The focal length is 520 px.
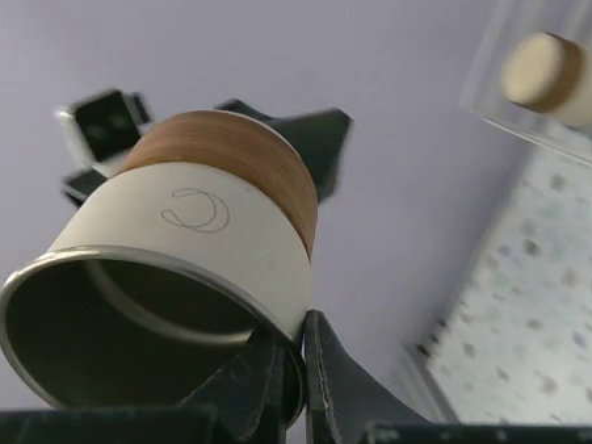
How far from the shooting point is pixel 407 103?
64.6 cm

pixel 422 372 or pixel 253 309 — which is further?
pixel 422 372

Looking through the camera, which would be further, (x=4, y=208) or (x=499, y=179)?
(x=499, y=179)

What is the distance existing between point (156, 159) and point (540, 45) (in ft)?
1.503

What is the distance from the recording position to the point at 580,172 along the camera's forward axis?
569 millimetres

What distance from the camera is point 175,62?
585mm

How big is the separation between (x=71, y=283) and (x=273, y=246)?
6.1 cm

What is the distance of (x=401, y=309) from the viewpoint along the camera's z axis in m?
0.787

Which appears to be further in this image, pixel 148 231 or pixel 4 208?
pixel 4 208

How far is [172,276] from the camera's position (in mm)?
159

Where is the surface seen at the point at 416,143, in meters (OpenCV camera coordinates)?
(0.155, -0.100, 0.671)

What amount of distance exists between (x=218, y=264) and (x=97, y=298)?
6.0cm

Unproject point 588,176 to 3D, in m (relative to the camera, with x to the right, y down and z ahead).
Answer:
(0.317, -0.049, 0.556)

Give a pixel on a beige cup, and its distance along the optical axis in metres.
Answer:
(561, 72), 0.465 metres

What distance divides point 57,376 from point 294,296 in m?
0.070

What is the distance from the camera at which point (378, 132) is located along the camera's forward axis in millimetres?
657

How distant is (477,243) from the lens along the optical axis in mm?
742

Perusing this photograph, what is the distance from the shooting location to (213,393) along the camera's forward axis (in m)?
0.084
